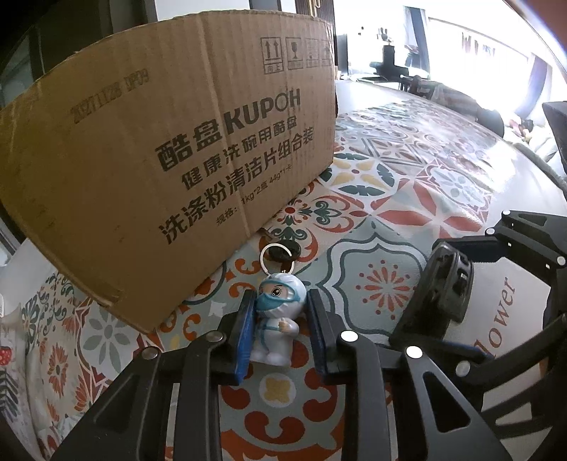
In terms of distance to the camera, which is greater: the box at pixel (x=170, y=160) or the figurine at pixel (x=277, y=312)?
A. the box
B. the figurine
B
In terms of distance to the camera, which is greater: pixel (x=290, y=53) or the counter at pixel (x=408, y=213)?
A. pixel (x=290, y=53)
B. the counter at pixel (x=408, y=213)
B
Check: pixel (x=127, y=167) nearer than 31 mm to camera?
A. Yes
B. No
B
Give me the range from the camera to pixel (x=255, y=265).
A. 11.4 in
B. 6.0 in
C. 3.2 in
B
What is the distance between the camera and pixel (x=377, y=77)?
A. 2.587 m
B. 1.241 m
A
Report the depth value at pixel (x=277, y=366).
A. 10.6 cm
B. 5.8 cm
A
